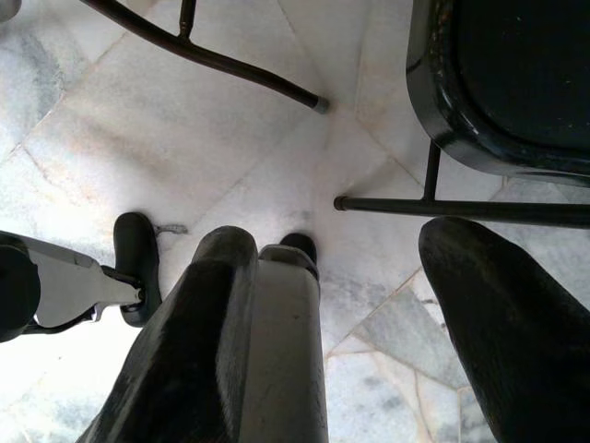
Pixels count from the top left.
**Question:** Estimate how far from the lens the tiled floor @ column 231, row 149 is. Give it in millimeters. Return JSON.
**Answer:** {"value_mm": 636}

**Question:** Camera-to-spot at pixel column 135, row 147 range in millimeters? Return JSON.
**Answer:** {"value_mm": 643}

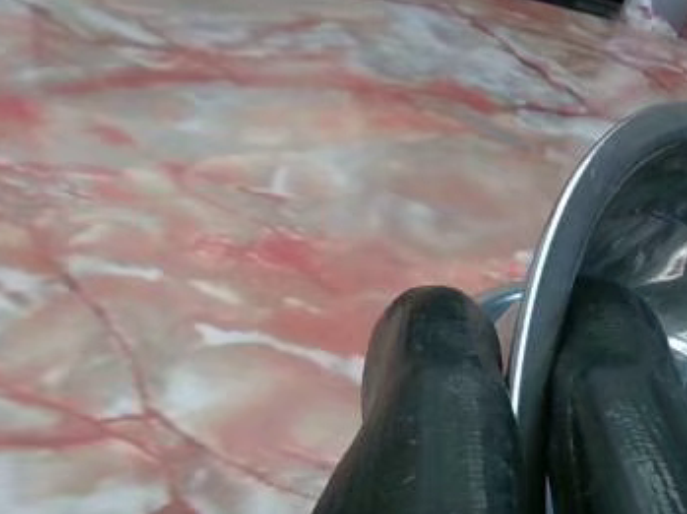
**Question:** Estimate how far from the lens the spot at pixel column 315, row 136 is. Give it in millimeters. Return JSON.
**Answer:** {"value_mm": 488}

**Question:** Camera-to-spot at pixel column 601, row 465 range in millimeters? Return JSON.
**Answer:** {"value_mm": 63}

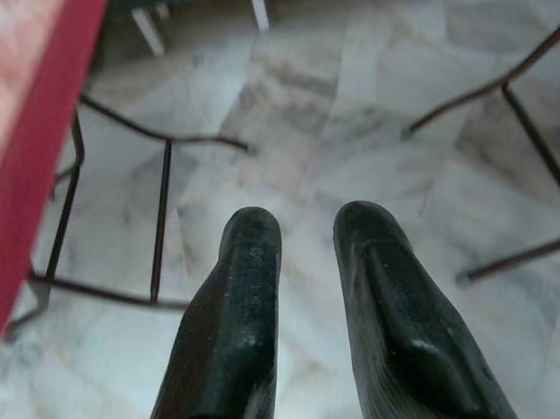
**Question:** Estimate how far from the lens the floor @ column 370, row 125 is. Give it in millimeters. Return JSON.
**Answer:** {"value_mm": 1025}

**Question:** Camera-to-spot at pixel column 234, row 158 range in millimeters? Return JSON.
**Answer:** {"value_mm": 1057}

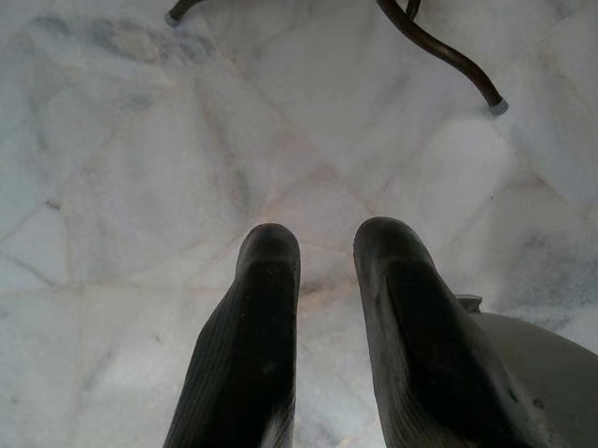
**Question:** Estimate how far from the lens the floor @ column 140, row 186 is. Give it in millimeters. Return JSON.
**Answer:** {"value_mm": 709}

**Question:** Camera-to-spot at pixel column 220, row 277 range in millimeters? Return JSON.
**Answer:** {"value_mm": 674}

